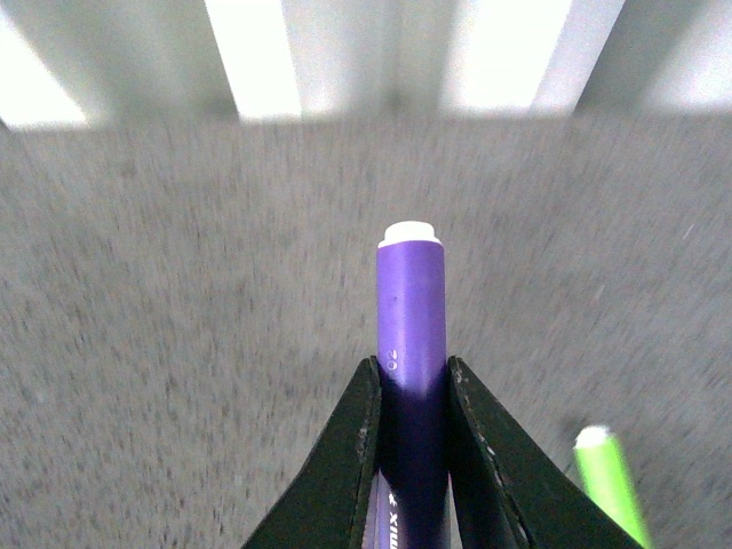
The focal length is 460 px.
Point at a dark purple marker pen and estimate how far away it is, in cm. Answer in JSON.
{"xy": [410, 256], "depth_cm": 9.4}
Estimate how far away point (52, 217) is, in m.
0.258
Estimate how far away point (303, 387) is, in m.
0.205
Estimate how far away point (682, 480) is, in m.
0.184
